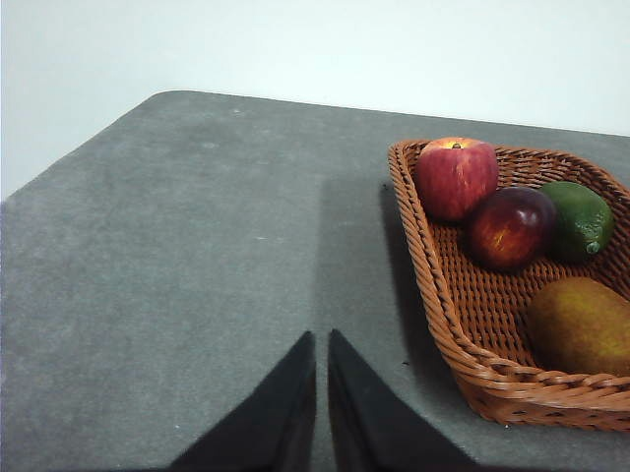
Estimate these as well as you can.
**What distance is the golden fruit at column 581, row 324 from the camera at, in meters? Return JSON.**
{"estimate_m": 0.244}

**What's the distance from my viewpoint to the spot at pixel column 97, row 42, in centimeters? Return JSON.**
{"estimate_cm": 66.2}

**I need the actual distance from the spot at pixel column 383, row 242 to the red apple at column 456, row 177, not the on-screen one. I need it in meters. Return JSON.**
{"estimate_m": 0.080}

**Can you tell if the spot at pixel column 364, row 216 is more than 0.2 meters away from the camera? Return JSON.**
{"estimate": true}

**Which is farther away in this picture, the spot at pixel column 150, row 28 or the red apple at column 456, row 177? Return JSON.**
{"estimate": "spot at pixel column 150, row 28"}

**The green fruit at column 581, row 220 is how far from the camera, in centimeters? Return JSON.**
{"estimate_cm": 33.7}

